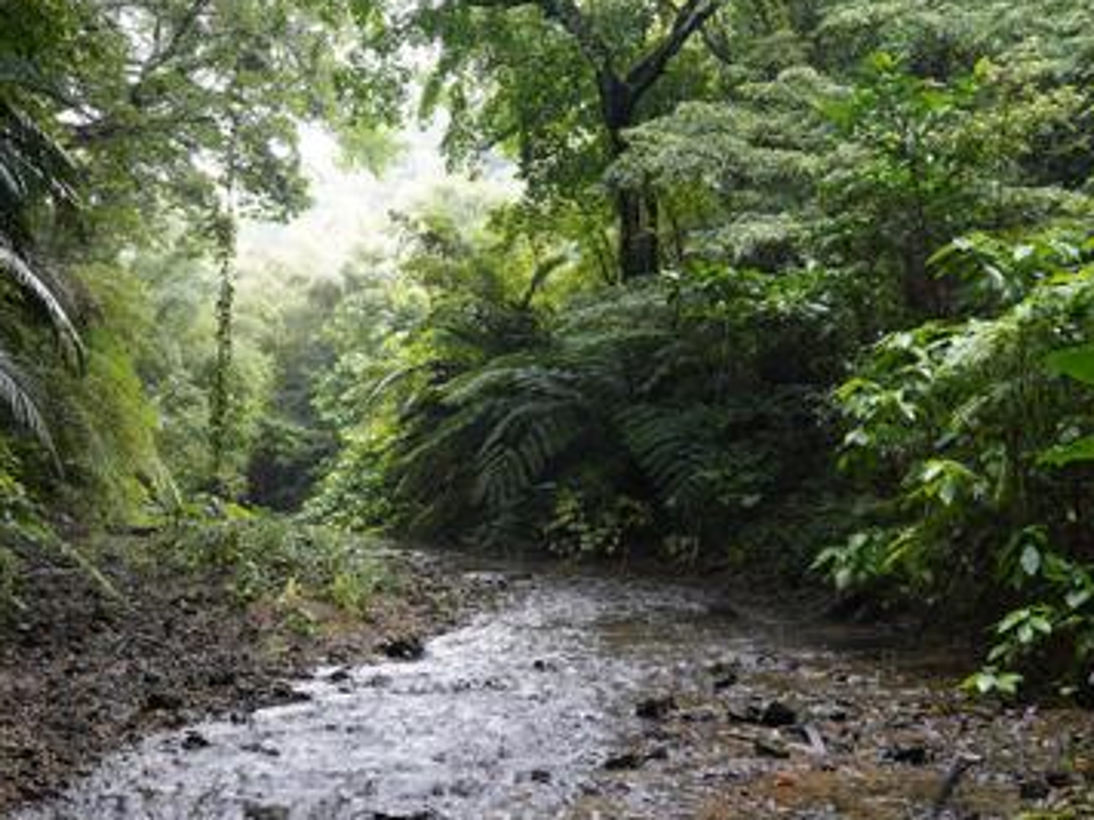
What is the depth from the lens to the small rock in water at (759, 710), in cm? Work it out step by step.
Edges: (728, 709), (798, 715)
Physical size across the view ≈ 26.2 cm
Apparent size = √((798 - 728)² + (715 - 709)²) = 70 px
Focal length ≈ 1060 px
Distance from the camera = focal length × physical size / apparent size = 1060 × 26.2 / 70 = 396.7 cm
